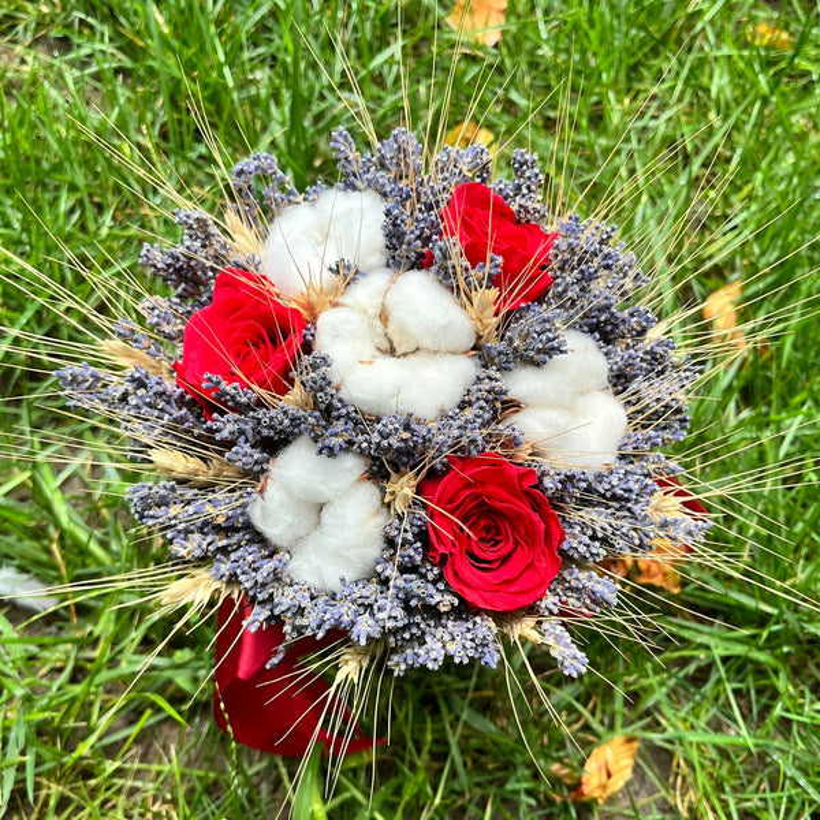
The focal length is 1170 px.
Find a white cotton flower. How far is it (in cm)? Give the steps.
Location: (399, 345)
Endpoints: (331, 308), (470, 383)
Size in pixels = √((470 − 331)² + (383 − 308)²) = 158 px
True size ≈ 5.7 cm
Depth = focal length × true size ÷ size in pixels = 1170 × 5.7 ÷ 158 = 42.2 cm
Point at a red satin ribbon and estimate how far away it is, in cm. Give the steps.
Location: (275, 690)
Endpoints: (217, 617), (334, 753)
Size in pixels = √((334 − 217)² + (753 − 617)²) = 179 px
True size ≈ 7.1 cm
Depth = focal length × true size ÷ size in pixels = 1170 × 7.1 ÷ 179 = 46.4 cm
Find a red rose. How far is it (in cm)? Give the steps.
Location: (492, 532)
Endpoints: (457, 458), (526, 606)
Size in pixels = √((526 − 457)² + (606 − 458)²) = 163 px
True size ≈ 5.8 cm
Depth = focal length × true size ÷ size in pixels = 1170 × 5.8 ÷ 163 = 41.6 cm
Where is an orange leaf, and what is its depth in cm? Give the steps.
Location: (652, 566)
Endpoints: (604, 567), (685, 558)
Size in pixels = √((685 − 604)² + (567 − 558)²) = 81 px
True size ≈ 4.0 cm
Depth = focal length × true size ÷ size in pixels = 1170 × 4.0 ÷ 81 = 57.8 cm
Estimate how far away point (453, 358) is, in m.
0.42
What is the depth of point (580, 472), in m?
0.43
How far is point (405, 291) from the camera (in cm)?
42.3
